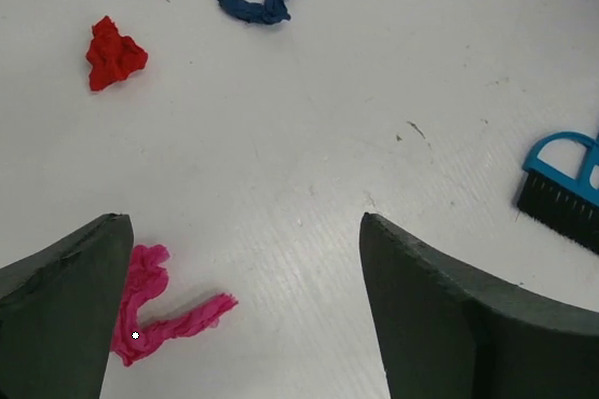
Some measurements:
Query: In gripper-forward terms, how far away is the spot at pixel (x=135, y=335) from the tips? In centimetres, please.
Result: 2.0
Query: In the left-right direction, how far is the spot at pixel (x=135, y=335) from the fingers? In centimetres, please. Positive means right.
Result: -7.2
